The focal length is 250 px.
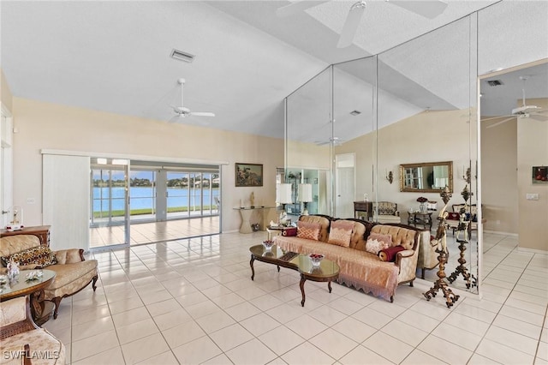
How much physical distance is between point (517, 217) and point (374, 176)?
11.2 feet

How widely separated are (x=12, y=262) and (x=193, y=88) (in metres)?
4.10

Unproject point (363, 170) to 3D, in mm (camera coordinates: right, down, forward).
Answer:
(1790, -231, 4973)

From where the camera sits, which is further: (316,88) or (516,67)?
(316,88)

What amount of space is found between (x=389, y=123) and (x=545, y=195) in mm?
3645

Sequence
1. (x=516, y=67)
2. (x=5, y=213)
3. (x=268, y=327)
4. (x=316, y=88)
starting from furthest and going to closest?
(x=316, y=88) → (x=5, y=213) → (x=516, y=67) → (x=268, y=327)

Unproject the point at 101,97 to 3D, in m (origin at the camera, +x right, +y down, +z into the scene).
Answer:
(-3.65, -1.80, 5.26)

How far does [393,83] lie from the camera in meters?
4.63

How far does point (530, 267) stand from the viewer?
4449 mm

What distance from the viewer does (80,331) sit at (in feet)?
8.68

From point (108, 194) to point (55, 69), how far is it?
160 inches

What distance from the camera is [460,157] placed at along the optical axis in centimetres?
366

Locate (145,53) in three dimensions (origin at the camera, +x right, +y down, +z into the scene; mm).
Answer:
(-2183, -2197, 4238)

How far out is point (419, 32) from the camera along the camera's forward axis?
388cm

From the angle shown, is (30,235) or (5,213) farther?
(5,213)

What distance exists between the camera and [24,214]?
4.98 metres

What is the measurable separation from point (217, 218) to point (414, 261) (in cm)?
862

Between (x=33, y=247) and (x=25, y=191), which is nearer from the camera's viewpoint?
(x=33, y=247)

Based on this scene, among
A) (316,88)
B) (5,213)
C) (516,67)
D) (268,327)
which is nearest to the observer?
(268,327)

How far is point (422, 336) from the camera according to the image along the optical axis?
99.9 inches

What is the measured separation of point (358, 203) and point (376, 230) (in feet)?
3.11

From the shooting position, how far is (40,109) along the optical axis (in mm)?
5125

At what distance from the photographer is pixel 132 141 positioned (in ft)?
20.2
